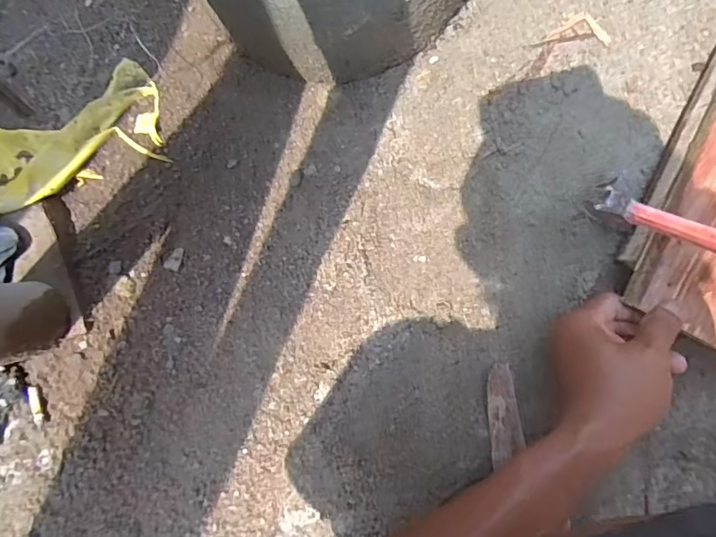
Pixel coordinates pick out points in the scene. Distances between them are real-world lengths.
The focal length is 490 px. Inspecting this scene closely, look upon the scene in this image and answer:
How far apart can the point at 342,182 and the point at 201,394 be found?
0.771 feet

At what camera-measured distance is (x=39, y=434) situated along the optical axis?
1.520ft

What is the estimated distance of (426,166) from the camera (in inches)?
18.08

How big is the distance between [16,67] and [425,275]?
18.11 inches

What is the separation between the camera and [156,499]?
1.527 feet

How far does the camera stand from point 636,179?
0.450 meters

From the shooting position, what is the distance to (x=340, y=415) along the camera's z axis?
18.11 inches

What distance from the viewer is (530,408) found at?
1.490ft

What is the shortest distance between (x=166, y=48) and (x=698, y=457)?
0.617 meters

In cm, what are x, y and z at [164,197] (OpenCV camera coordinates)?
(-18.4, -6.9, 46.6)

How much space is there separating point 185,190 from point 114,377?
183mm

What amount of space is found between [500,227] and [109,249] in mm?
366

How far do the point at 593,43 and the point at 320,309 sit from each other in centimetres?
35.8

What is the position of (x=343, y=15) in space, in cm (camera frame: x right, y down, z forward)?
(-1.1, -18.4, 34.4)

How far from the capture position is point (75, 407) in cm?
46.2

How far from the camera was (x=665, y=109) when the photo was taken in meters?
0.447

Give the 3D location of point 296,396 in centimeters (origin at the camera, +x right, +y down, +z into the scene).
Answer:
(-5.7, 11.5, 46.3)

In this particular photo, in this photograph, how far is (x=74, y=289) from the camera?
17.97 inches
